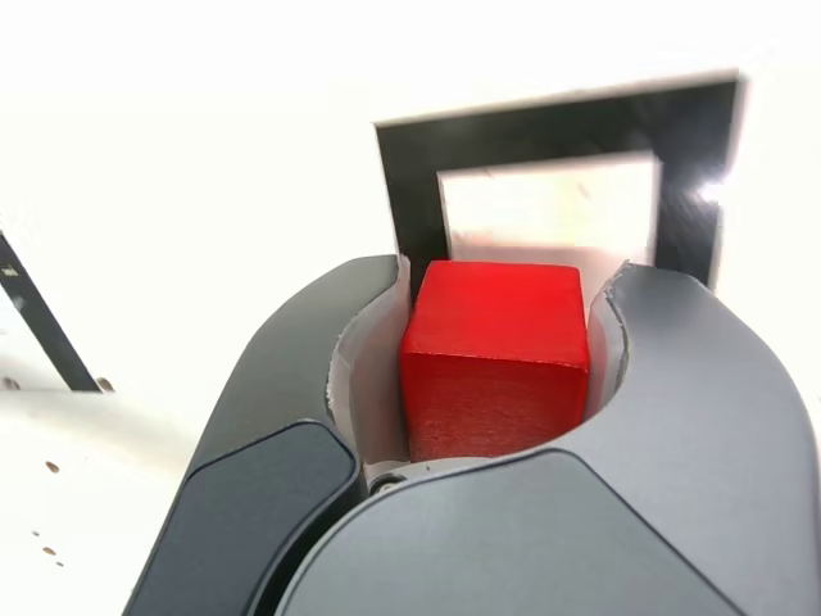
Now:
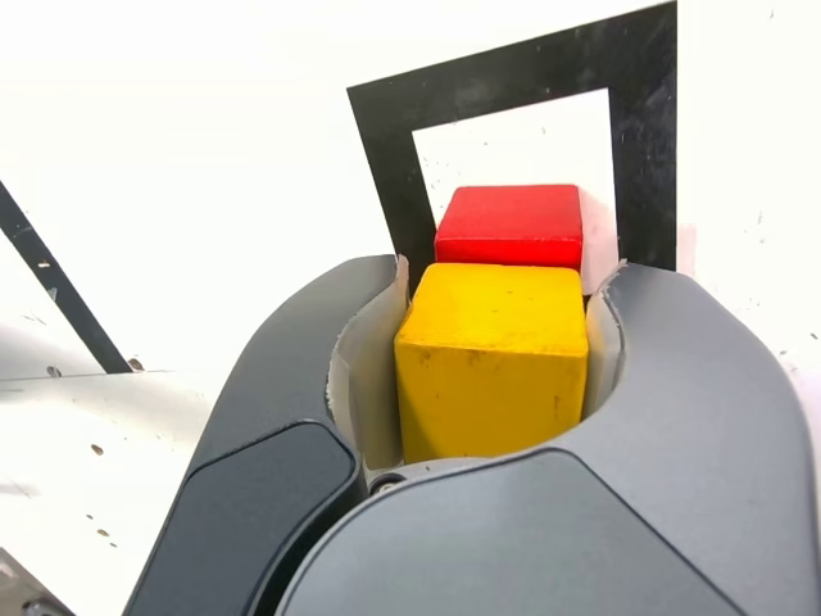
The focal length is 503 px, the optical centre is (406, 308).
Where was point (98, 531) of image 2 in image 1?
[43, 549]
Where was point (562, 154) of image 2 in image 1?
[597, 216]
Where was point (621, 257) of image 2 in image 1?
hidden
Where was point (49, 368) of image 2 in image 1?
[6, 380]
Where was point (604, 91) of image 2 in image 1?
[649, 151]
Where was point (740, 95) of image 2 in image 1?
[791, 176]
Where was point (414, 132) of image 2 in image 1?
[440, 173]
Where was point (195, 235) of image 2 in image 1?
[186, 258]
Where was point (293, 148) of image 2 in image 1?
[305, 179]
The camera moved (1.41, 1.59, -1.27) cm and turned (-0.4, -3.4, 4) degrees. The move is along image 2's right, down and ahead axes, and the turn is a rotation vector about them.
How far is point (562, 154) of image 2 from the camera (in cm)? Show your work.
In image 1: (597, 216)
Lens distortion: small
Without the rotation = (597, 216) rotated by (0.4, 3.4, -4) degrees = (625, 196)
Disparity in x = 625 − 562 = 63 px
Pixels from centre = 625 − 406 = 219 px
Depth = (focal length × move right − pixels from centre × move ahead) ÷ disparity = (503 × 1.41 − 219 × (-1.27)) ÷ 63 = (709.23 − (-278.13)) ÷ 63 = 987.36 ÷ 63 = 15.7 cm
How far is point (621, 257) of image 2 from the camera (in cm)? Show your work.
In image 1: hidden, so can't triangulate
Depth by eye ≈ 17.2 cm
